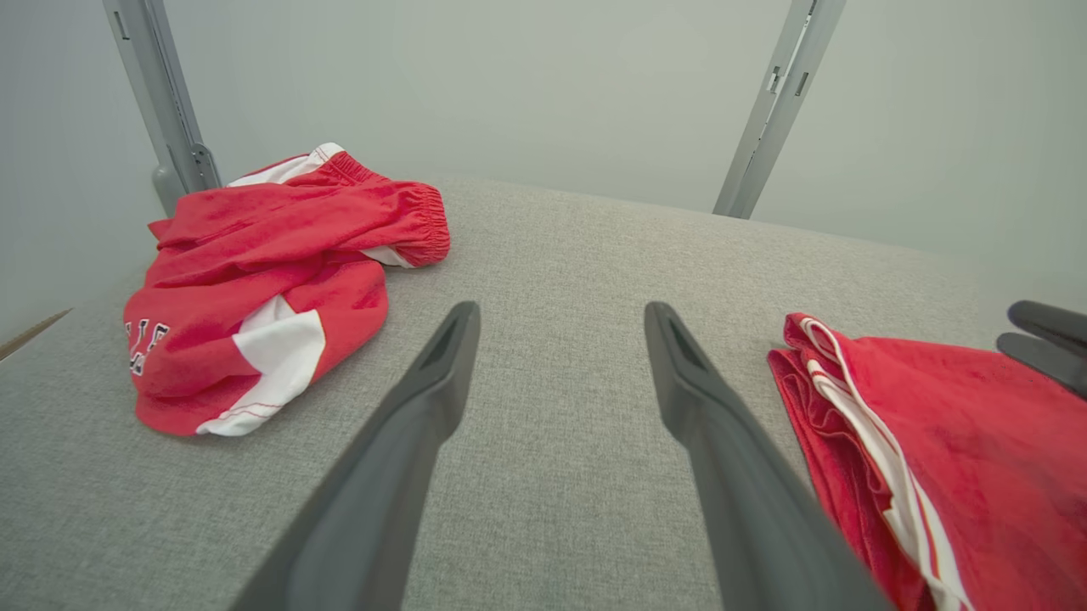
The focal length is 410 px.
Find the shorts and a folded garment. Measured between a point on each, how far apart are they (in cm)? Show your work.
Shorts: at (273, 255), depth: about 22.8 cm
Folded garment: at (976, 441), depth: about 19.9 cm
Offset across the image: about 38.4 cm
Depth offset = 22.8 - 19.9 = 2.9 cm
Distance = sqrt(offset across the image^2 + depth offset^2) = sqrt(38.4^2 + 2.9^2) = 38.5 cm
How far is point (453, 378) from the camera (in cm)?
8.1
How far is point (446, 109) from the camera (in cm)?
69.9
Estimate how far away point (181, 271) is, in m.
0.229
